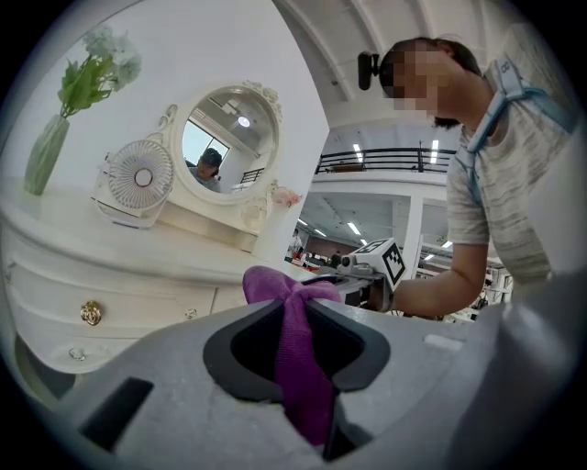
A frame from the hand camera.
What's the distance to pixel <334, 150> from the camera position in inches? 166.9 inches
Camera distance of pixel <393, 169> in inches? 100.5 inches
Distance to pixel <389, 163> exceeds distance to pixel <217, 275> by how much in inches? 95.3 inches
I'm wondering how far pixel <178, 212> is from pixel <389, 163>. Use inches. 148.9 inches
How far is pixel <196, 176> from me, looking through this camera in inches? 19.7 inches
